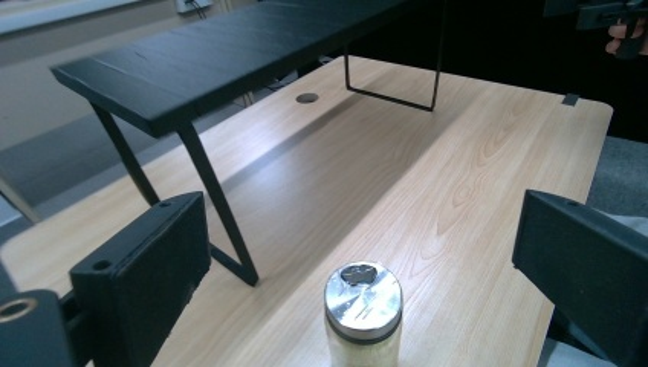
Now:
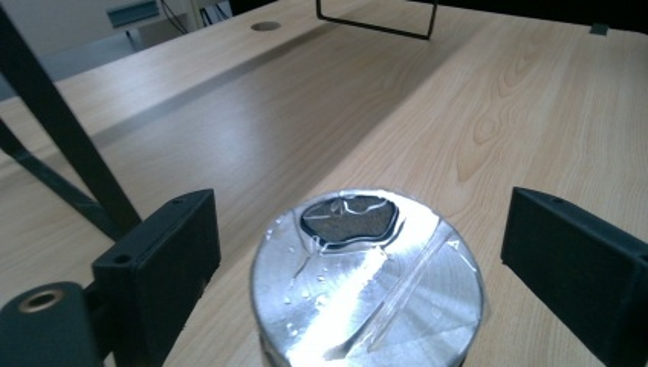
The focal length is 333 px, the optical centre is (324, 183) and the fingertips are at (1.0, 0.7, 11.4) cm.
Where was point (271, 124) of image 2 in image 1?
[314, 190]
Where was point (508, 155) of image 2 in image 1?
[474, 215]
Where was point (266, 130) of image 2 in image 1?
[311, 195]
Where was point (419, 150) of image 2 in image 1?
[414, 211]
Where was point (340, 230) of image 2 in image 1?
[355, 279]
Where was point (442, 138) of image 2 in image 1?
[431, 201]
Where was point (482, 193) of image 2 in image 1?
[451, 243]
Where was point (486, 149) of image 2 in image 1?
[460, 210]
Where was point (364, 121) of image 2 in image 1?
[378, 187]
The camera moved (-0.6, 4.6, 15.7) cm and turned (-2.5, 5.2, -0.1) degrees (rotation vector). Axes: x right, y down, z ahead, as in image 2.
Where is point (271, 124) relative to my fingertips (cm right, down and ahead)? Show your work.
Match in image 1: (314, 190)
Lens distortion: small
Without the rotation = (314, 190) rotated by (2.5, -5.2, 0.1) degrees = (284, 175)
Parallax in y = 175 - 124 = 51 px
Pixels from centre = 175 - 183 = -8 px
Depth = (focal length × move down - pixels from centre × move ahead) / parallax = (333 × 4.6 - (-8) × 15.7) / 51 = (1531.8 - (-125.6)) / 51 = 1657.4 / 51 = 32.5 cm
Right of the camera = (x - centre x) × depth / focal length = (271 - 324) × 32.5 / 333 = -5.2 cm
Down from the camera = (y - centre y) × depth / focal length = (124 - 183) × 32.5 / 333 = -5.8 cm
From the fingertips = (right, down, depth) - fingertips = (-5.2, -5.8, 32.5) - (1.0, 0.7, 11.4) = (-6.2, -6.5, 21.1) cm
Between the fingers? no
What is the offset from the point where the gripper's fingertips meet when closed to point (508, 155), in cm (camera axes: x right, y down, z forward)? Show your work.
Match in image 1: (474, 215)
Lens distortion: small
Without the rotation = (474, 215) rotated by (2.5, -5.2, 0.1) degrees = (439, 200)
Parallax in x = 439 - 508 = -69 px
Pixels from centre = 439 - 324 = 115 px
Depth = (focal length × move right - pixels from centre × move ahead) / parallax = (333 × (-0.6) - 115 × 15.7) / (-69) = (-199.8 - 1805.5) / (-69) = -2005.3 / (-69) = 29.1 cm
Right of the camera = (x - centre x) × depth / focal length = (508 - 324) × 29.1 / 333 = 16.1 cm
Down from the camera = (y - centre y) × depth / focal length = (155 - 183) × 29.1 / 333 = -2.4 cm
From the fingertips = (right, down, depth) - fingertips = (16.1, -2.4, 29.1) - (1.0, 0.7, 11.4) = (15.1, -3.1, 17.7) cm
Between the fingers? no
